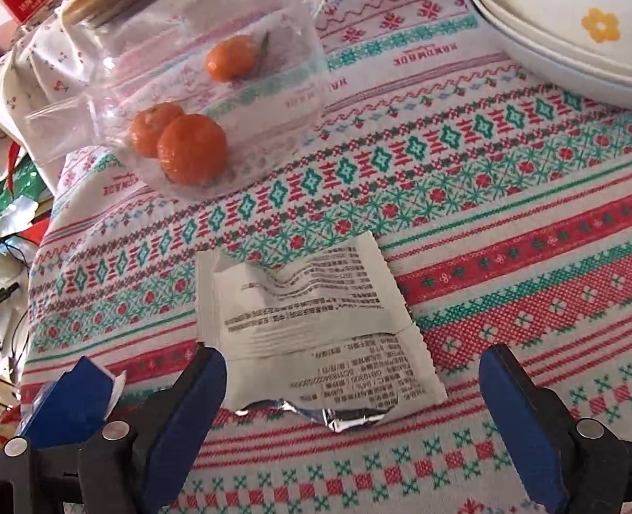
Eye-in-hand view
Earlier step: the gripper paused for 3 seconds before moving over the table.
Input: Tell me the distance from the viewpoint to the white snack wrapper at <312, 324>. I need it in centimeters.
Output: I'd estimate 14.2 centimeters.
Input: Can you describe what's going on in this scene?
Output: A gripper with two dark blue fingers is reaching over a table covered with a festive red, green and white patterned cloth. A crinkled white packet with printed text lies between the fingers, with a clear container of small orange fruits behind it. Stacked dishes sit at the top right, and some cluttered items are at the left edge.
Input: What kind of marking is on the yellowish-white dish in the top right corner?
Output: An orange-yellow flower
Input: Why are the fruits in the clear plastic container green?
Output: The fruits in the clear container are actually orange, not green.
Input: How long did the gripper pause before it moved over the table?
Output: It paused for 3 seconds.
